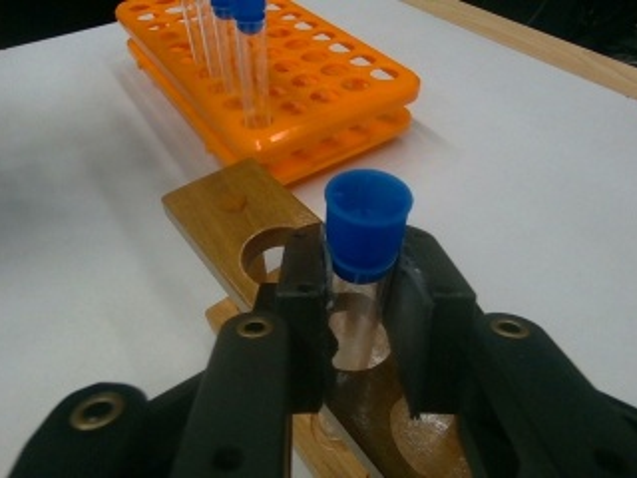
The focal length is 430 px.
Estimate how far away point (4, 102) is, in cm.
34.8
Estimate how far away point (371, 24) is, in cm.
42.8
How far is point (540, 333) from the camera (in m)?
0.068
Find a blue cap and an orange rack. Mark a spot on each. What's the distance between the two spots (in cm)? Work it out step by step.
Blue cap: pixel (369, 196), depth: about 8.0 cm
Orange rack: pixel (341, 88), depth: about 25.8 cm
Offset in the image plane: about 8.2 cm
Depth offset = 25.8 - 8.0 = 17.8 cm
Distance = sqrt(offset in the image plane^2 + depth offset^2) = sqrt(8.2^2 + 17.8^2) = 19.6 cm
